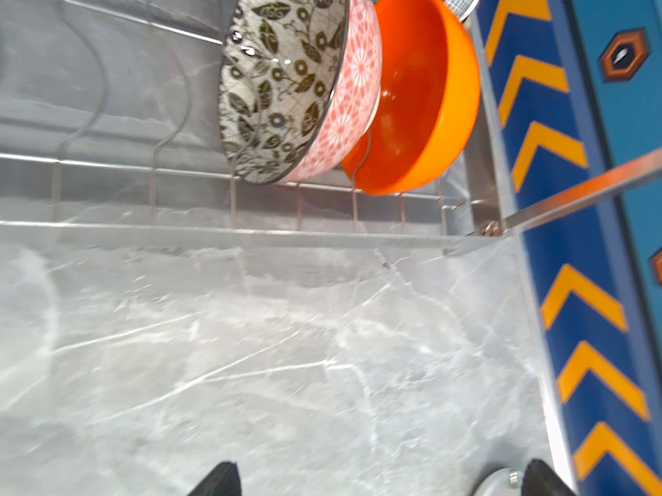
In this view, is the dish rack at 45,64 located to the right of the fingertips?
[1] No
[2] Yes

1

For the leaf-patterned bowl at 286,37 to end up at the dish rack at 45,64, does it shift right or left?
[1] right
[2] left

2

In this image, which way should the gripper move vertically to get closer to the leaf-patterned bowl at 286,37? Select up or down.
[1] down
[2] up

2

